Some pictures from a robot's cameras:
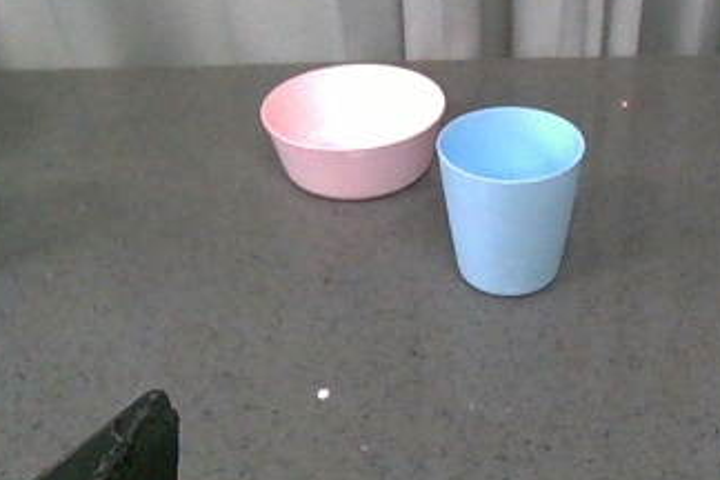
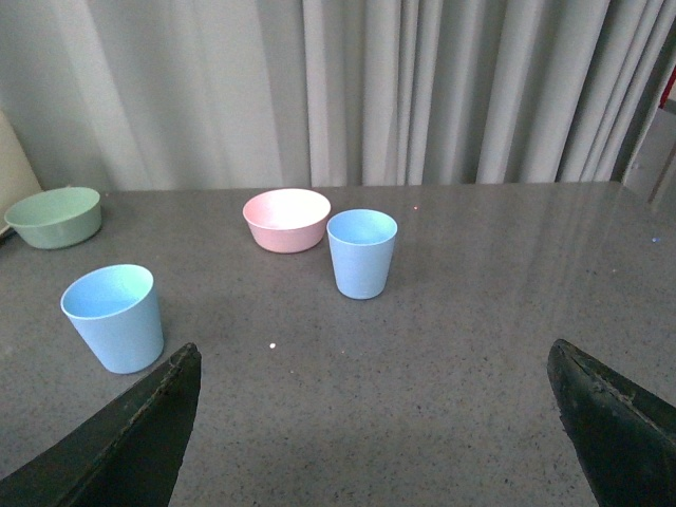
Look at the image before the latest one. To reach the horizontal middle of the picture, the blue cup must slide left.
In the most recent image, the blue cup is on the left.
